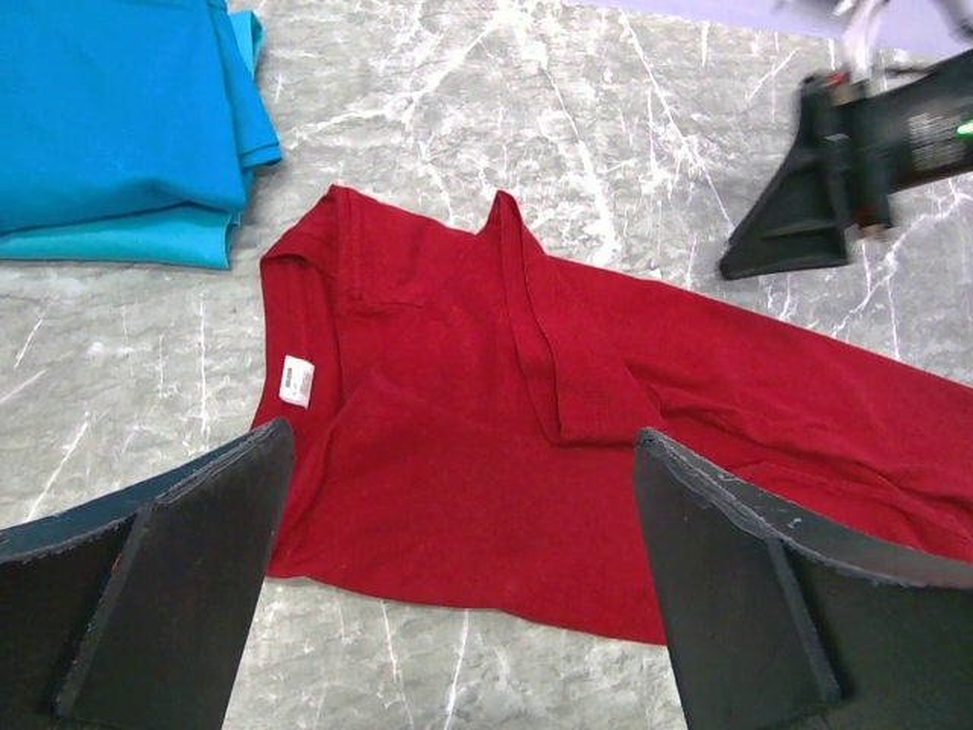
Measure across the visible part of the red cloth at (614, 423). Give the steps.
Real size ≈ 23.4 cm
Edge pixels: (580, 628), (639, 280)
Size in pixels = √((639 − 580)² + (628 − 280)²) = 353 px
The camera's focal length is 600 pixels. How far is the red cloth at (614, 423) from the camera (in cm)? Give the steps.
Distance from the camera = focal length × real size / size in pixels = 600 × 23.4 / 353 = 39.8 cm
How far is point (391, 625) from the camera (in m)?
0.32
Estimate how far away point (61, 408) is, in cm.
32.0
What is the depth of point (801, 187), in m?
0.34
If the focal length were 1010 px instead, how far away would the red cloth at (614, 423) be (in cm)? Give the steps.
Distance from the camera = focal length × real size / size in pixels = 1010 × 23.4 / 353 = 67.0 cm
